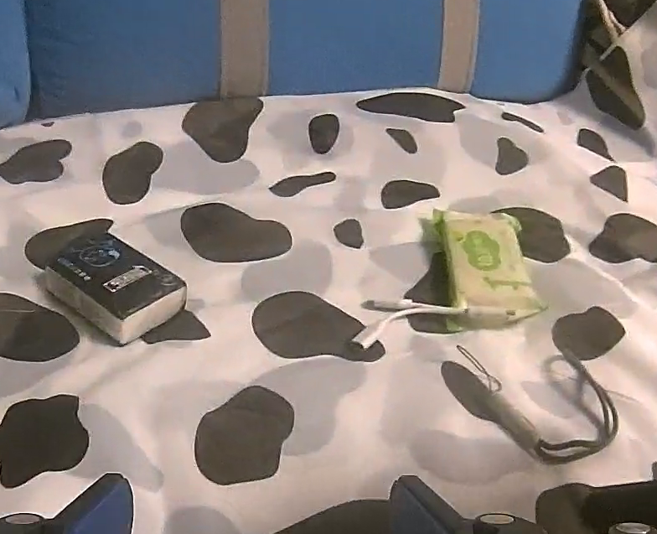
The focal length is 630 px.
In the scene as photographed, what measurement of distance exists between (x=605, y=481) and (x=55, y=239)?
1.181 feet

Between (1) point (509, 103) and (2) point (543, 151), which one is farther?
(1) point (509, 103)

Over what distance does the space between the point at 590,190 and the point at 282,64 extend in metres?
0.292

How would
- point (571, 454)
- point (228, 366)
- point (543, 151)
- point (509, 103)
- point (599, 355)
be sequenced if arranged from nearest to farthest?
point (571, 454) < point (228, 366) < point (599, 355) < point (543, 151) < point (509, 103)

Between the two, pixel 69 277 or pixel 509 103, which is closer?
pixel 69 277

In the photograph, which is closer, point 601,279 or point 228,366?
point 228,366

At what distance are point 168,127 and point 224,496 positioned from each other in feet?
1.167

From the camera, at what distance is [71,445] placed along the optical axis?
0.259 m

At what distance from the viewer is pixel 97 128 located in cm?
49.5

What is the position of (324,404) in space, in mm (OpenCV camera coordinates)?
(-1, 69, 308)

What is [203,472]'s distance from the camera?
0.266 m

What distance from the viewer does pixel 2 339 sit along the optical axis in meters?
0.312

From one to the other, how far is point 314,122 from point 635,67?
0.374 meters

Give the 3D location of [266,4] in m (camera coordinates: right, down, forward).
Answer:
(-0.051, -0.236, 0.523)

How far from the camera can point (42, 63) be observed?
498mm

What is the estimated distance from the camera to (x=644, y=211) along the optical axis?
0.502 m

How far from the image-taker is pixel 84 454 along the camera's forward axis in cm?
25.6

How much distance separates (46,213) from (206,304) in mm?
139

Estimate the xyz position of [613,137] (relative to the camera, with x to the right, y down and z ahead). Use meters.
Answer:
(0.310, -0.146, 0.620)

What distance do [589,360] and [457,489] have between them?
0.136 m

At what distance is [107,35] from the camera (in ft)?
1.627

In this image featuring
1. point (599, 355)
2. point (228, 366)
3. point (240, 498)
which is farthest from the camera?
point (599, 355)

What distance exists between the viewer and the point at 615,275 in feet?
1.423
